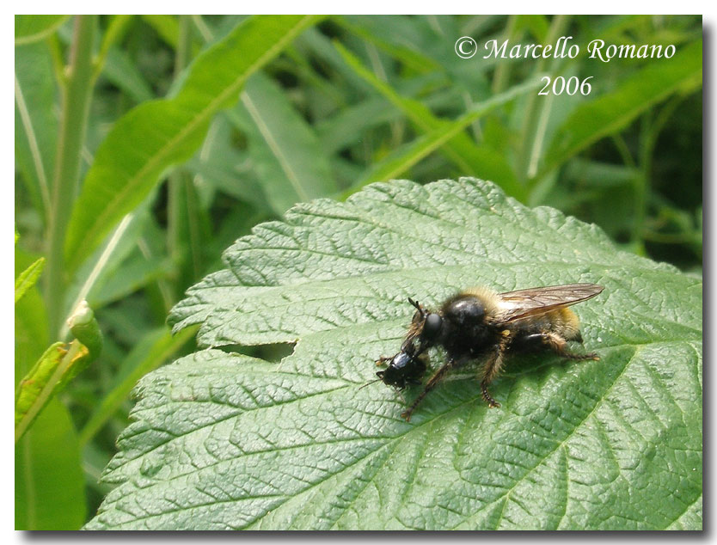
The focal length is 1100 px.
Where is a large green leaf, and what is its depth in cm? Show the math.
Position in the image: (453, 437)
Edges: (139, 398), (698, 364)
Size in the image = √((698 − 139)² + (398 − 364)²) = 560 px
True size ≈ 5.5 cm
Depth = focal length × true size / size in the image = 1100 × 5.5 / 560 = 10.8 cm
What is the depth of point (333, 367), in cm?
10.9
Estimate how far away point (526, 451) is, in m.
0.105
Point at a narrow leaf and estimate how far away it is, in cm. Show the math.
Position in the image: (170, 129)
Edges: (65, 253), (278, 15)
Size in the image = √((278 − 65)² + (253 − 15)²) = 319 px
True size ≈ 4.4 cm
Depth = focal length × true size / size in the image = 1100 × 4.4 / 319 = 15.2 cm
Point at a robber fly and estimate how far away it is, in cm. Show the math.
Position in the image: (492, 332)
Edges: (380, 361), (602, 289)
Size in the image = √((602 − 380)² + (361 − 289)²) = 233 px
True size ≈ 2.3 cm
Depth = focal length × true size / size in the image = 1100 × 2.3 / 233 = 10.9 cm
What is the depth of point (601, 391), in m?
0.109
